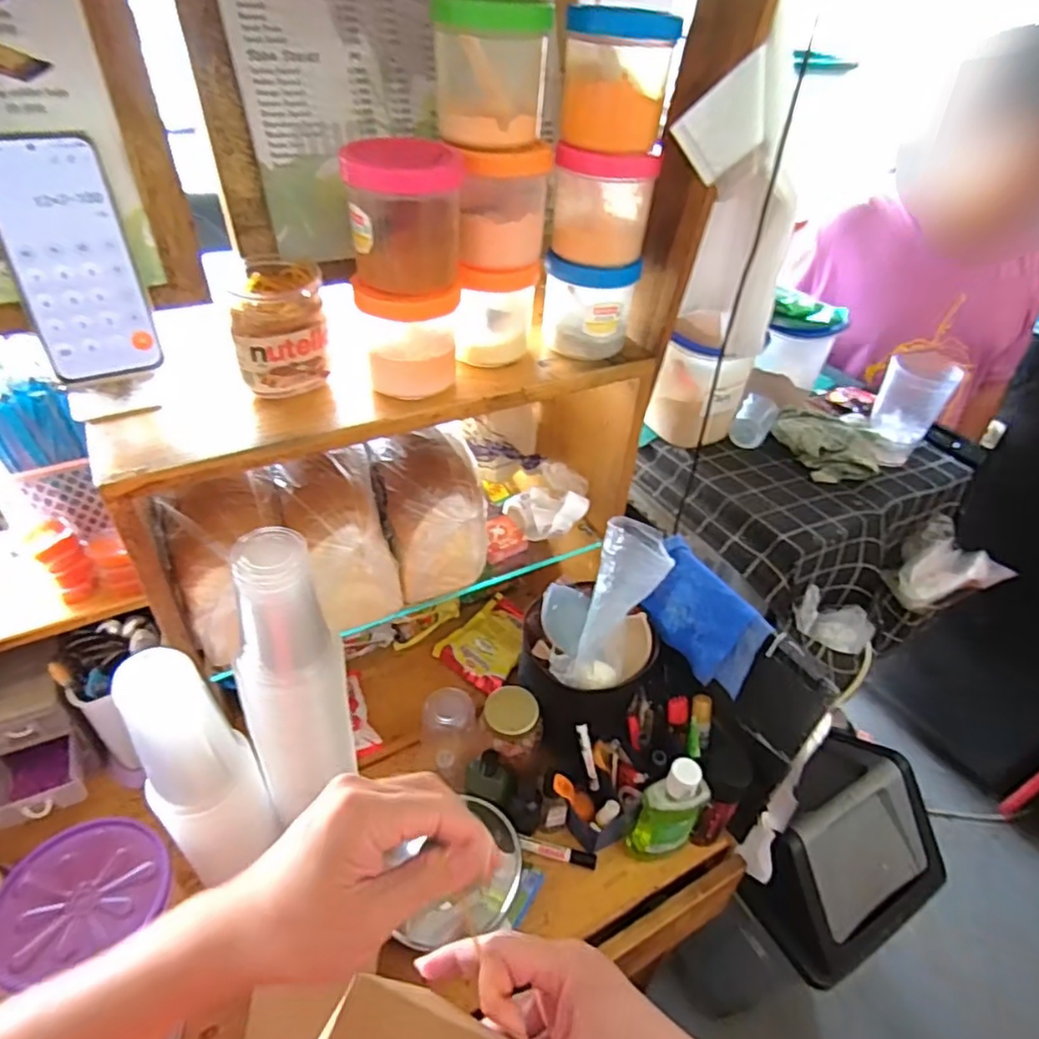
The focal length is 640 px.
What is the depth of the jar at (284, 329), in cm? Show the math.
Opposite edges: (278, 260), (278, 399)
Actual size ≈ 11.6 cm
Size in the image = 399 − 260 = 139 px
Depth = focal length × actual size / size in the image = 640 × 11.6 / 139 = 53.4 cm
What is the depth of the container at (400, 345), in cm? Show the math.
Opposite edges: (355, 275), (452, 385)
Actual size ≈ 12.7 cm
Size in the image = √((452 − 355)² + (385 − 275)²) = 147 px
Depth = focal length × actual size / size in the image = 640 × 12.7 / 147 = 55.3 cm
